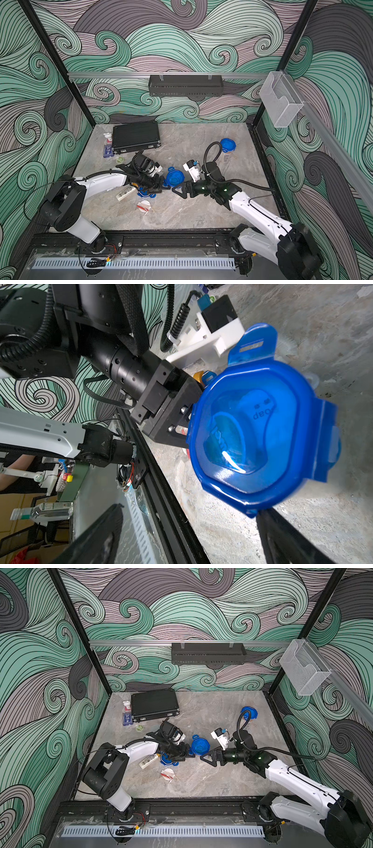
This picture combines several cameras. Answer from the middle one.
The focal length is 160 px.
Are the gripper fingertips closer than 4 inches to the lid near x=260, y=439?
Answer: yes
